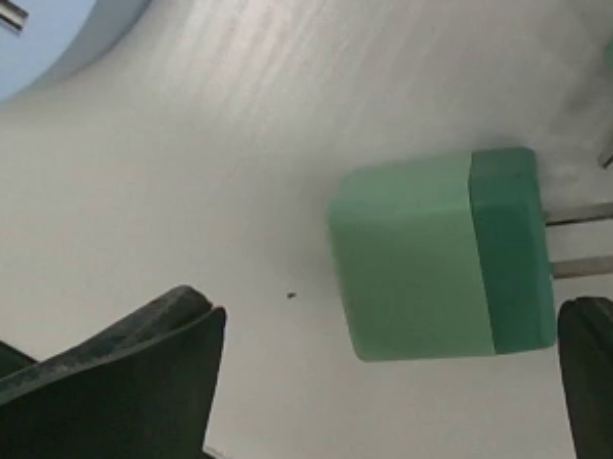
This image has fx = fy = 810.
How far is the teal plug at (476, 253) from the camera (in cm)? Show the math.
Real size ~ 4.4 cm
Edges: (467, 152), (485, 354)
Apparent size = sqrt((485 - 467)**2 + (354 - 152)**2) = 203 px
Depth = focal length * real size / apparent size = 810 * 4.4 / 203 = 17.6 cm
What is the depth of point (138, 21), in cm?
18.0
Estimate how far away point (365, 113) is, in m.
0.18
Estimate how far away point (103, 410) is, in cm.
9.2
